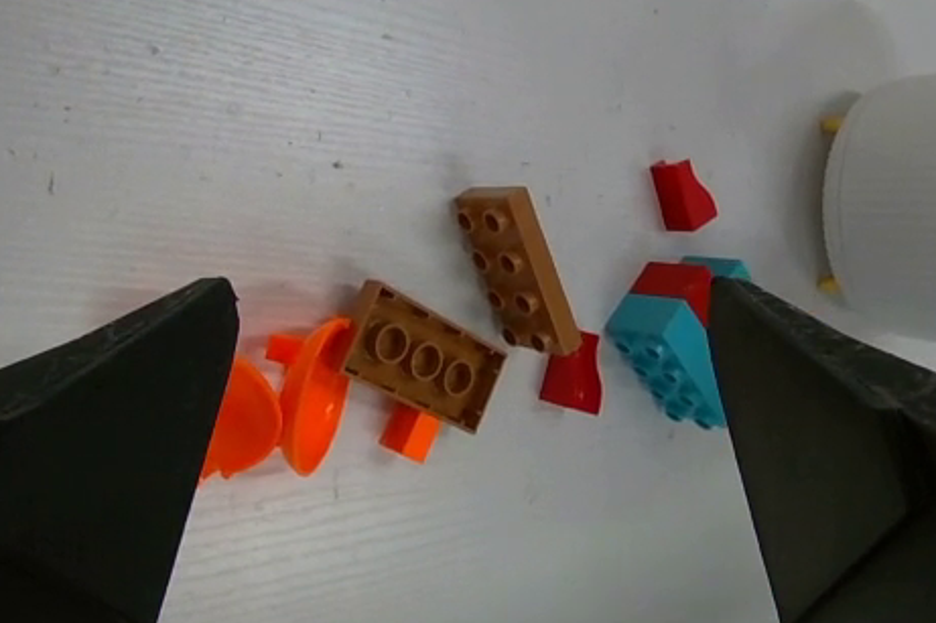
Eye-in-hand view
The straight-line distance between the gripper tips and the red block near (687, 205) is 0.221 m.
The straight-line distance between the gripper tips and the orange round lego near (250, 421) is 0.108 m.
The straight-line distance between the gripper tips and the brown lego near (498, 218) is 0.122 m.
